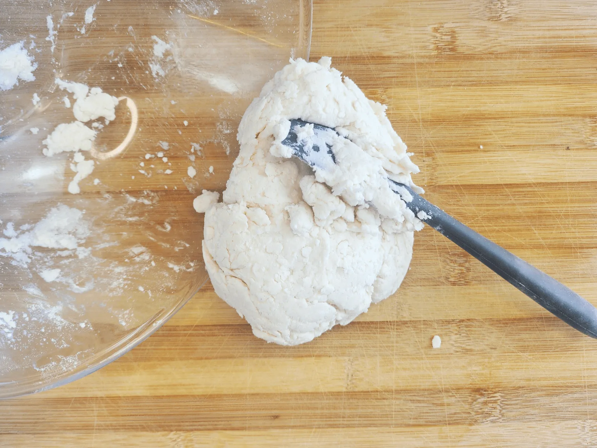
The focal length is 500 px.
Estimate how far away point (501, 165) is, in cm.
37.1
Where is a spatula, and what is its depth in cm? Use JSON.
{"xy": [467, 239], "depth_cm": 30.5}
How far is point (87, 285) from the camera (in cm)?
31.7
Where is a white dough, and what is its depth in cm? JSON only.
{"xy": [306, 214], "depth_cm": 30.3}
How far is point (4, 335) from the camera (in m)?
0.309
